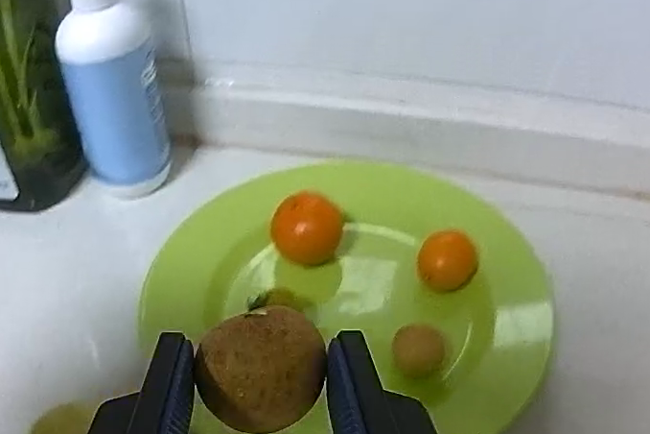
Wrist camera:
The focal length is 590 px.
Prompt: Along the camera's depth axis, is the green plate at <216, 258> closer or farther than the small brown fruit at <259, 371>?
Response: farther

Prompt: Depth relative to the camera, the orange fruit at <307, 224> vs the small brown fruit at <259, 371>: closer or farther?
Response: farther

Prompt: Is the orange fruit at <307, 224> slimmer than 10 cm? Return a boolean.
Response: true

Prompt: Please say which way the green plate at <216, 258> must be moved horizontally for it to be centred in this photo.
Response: right

